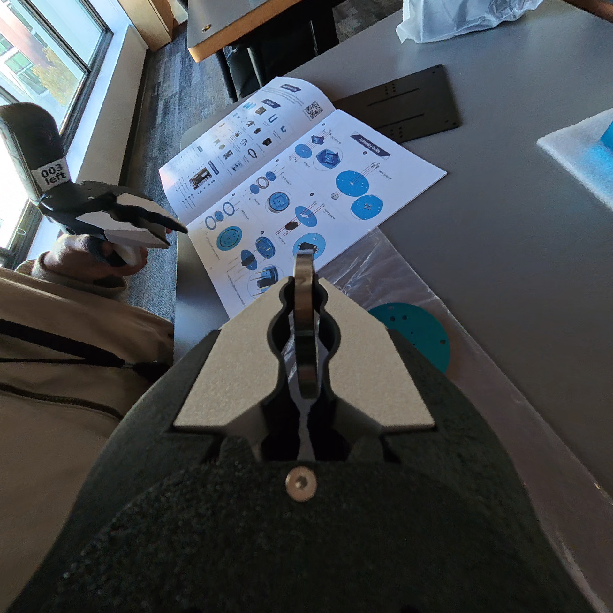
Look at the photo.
the surface at (31, 485) distance from viewpoint: 205 mm
the surface at (599, 222)/the surface at (192, 381) farther from lens: The surface at (599, 222)
greater camera distance (the surface at (223, 194), the surface at (40, 33)): The surface at (40, 33)
farther from lens, the surface at (25, 147) or the surface at (138, 412): The surface at (25, 147)
Euclidean the surface at (223, 194)–the surface at (25, 147): 205 mm
range the surface at (599, 222) to the surface at (138, 412): 330 mm
